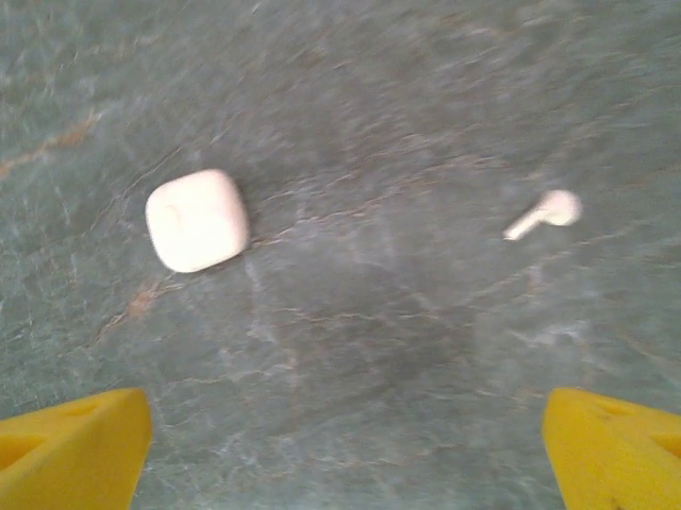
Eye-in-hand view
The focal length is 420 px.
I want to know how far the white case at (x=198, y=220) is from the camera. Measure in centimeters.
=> 19.4 cm
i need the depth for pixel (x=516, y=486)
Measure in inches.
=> 7.4 in
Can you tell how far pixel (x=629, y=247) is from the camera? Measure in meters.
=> 0.189 m
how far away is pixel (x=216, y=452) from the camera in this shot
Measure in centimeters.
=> 20.5 cm
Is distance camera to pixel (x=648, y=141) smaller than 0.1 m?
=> no
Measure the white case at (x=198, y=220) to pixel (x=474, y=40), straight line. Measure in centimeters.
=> 16.0 cm
